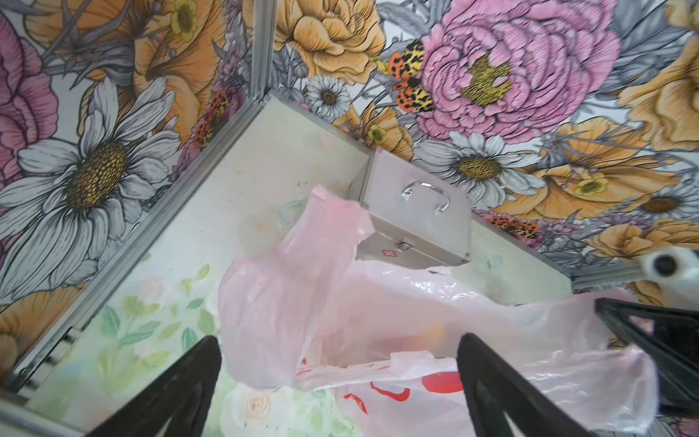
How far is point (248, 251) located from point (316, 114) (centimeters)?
42.6 cm
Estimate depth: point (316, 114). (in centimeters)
72.5 cm
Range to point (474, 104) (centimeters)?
55.5 cm
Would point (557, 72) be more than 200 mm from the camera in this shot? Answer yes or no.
Yes
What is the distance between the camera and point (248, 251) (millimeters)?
505 mm
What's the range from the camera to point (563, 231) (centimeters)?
74.1 cm
